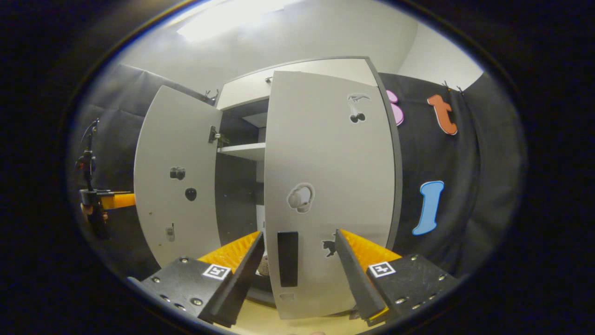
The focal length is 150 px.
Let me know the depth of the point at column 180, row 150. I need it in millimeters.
291 mm, roughly.
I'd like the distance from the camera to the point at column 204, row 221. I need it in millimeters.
I'd estimate 355 mm.
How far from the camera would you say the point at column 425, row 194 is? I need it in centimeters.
Somewhere near 48.2 cm.
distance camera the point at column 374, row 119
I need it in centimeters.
It's 25.6 cm away.
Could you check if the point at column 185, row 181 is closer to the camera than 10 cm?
Nope
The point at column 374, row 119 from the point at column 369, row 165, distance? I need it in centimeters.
Just about 10.8 cm.
